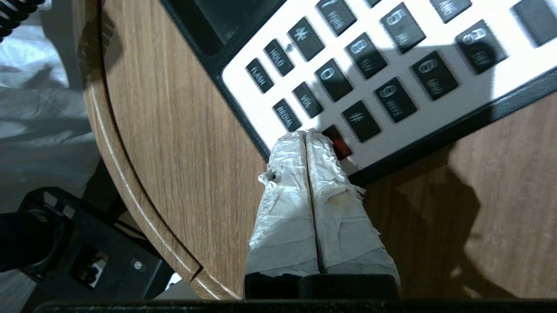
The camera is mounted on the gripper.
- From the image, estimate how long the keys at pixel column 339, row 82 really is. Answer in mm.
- Around 14 mm
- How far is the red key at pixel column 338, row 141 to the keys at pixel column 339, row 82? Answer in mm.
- Around 24 mm
